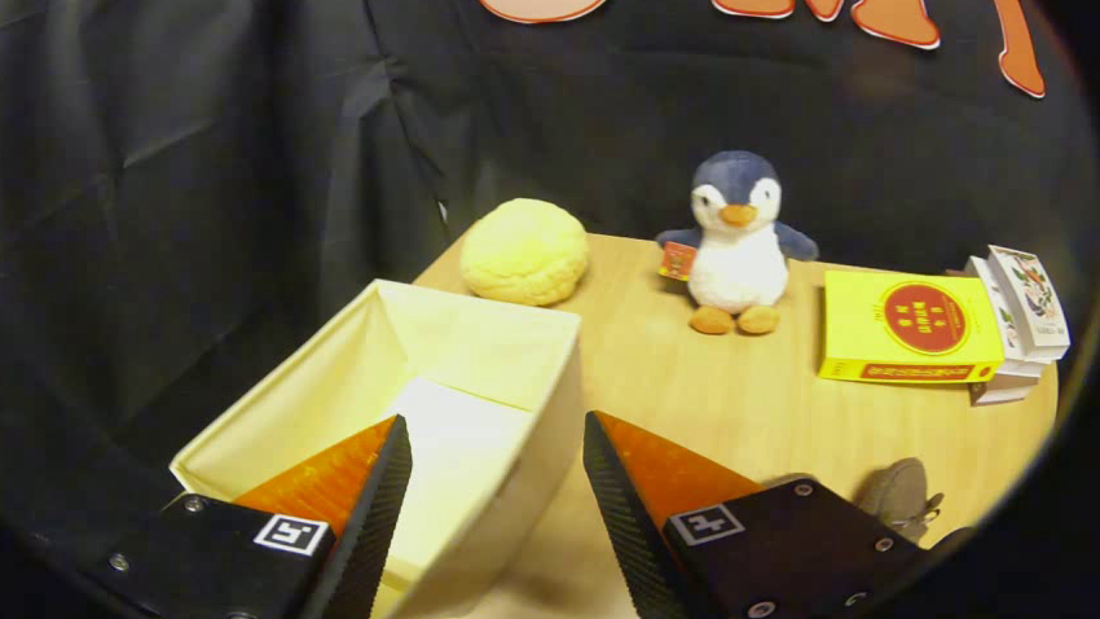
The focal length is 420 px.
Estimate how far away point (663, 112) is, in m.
0.62
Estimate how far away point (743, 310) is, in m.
0.43
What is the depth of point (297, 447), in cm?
29.6
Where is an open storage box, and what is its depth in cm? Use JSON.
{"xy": [493, 355], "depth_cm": 35.2}
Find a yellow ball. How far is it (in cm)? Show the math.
Location: (526, 251)
Edges: (461, 242), (588, 261)
Size in the image = sqrt((588 - 461)^2 + (261 - 242)^2) = 128 px
Actual size: about 15.9 cm
Depth = focal length * actual size / size in the image = 420 * 15.9 / 128 = 52.2 cm
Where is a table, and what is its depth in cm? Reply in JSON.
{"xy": [687, 399], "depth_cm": 37.4}
